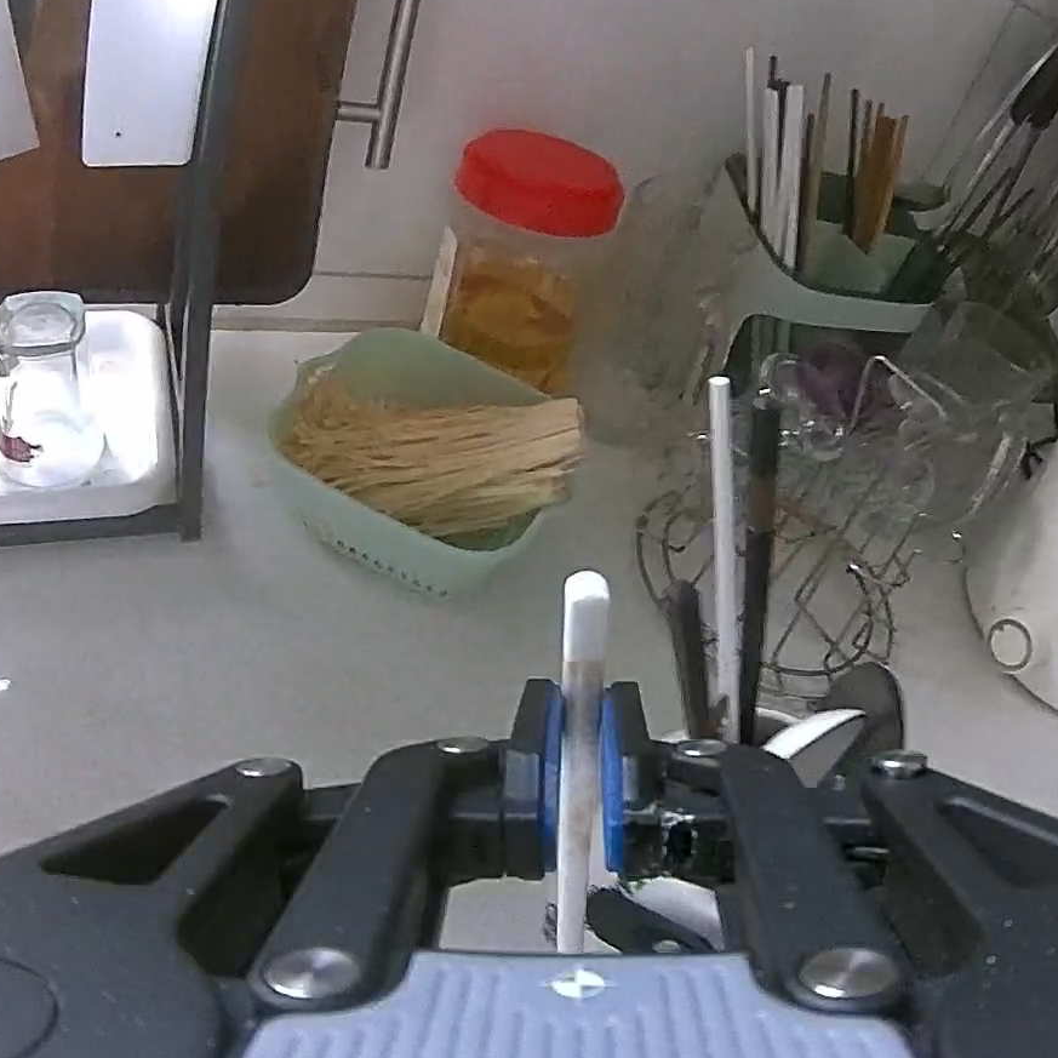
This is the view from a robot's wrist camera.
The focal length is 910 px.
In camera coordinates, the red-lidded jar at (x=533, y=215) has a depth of 0.467m.
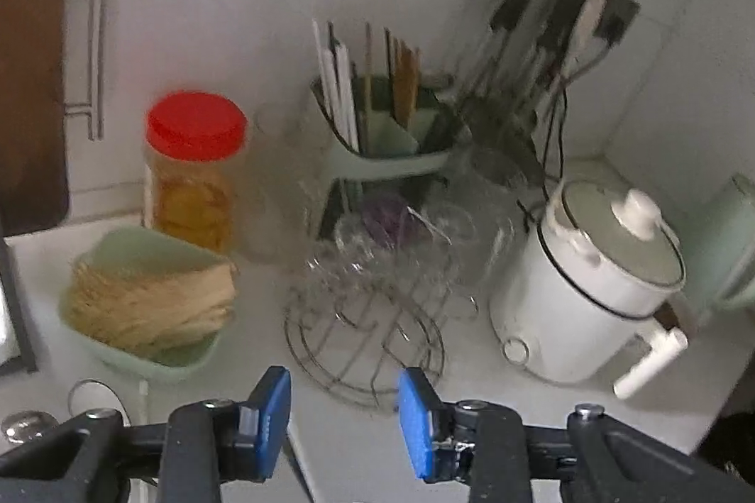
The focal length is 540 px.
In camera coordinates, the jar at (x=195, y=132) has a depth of 0.443m.
